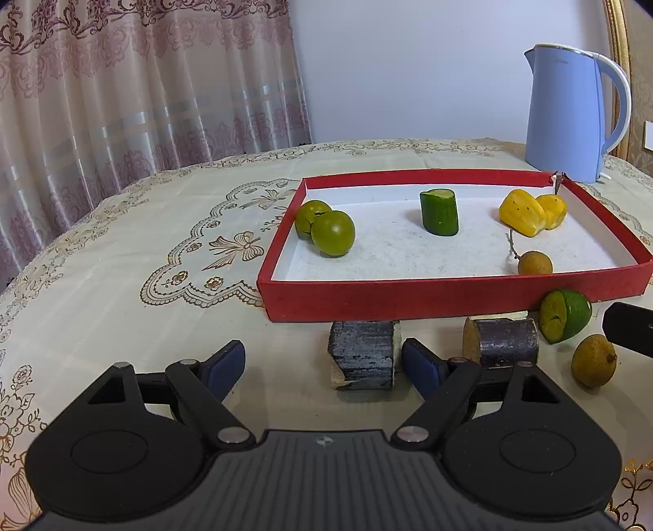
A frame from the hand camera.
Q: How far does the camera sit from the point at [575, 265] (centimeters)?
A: About 19.6 centimeters.
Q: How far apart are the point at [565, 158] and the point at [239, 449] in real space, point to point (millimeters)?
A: About 549 millimeters.
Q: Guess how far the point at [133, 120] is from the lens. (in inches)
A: About 27.2 inches.
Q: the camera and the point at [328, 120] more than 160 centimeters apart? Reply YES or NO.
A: NO.
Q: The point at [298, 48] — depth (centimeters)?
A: About 106.3 centimeters.
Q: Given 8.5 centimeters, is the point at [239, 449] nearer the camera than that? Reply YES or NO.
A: YES.
